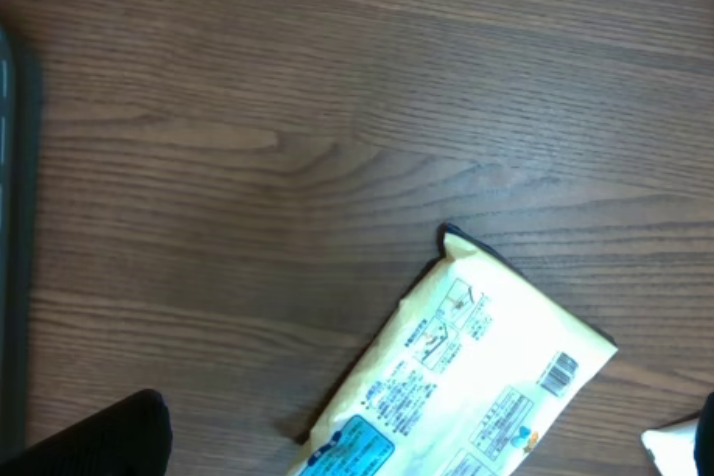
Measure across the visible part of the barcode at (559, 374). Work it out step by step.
Physical size ≈ 2.4 cm
Edge pixels: (550, 390), (570, 357)
Size in the image = √((570 - 550)² + (390 - 357)²) = 39 px
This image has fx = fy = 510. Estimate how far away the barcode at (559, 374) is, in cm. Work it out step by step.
Distance from the camera = focal length × physical size / size in the image = 510 × 2.4 / 39 = 31.4 cm
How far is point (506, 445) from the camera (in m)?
0.301
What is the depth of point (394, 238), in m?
0.339
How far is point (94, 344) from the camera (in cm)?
33.3
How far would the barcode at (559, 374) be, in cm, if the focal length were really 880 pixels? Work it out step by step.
Distance from the camera = focal length × physical size / size in the image = 880 × 2.4 / 39 = 54.2 cm
